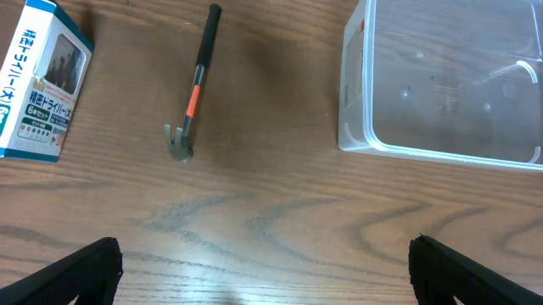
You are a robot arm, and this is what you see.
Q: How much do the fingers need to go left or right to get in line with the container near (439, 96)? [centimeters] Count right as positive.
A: 21.4
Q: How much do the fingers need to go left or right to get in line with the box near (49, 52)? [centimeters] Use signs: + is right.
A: -19.0
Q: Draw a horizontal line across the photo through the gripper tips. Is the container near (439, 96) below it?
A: no
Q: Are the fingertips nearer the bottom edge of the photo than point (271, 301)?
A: no
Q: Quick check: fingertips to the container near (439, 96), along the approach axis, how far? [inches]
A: 11.0
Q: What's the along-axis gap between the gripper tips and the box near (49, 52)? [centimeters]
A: 17.5
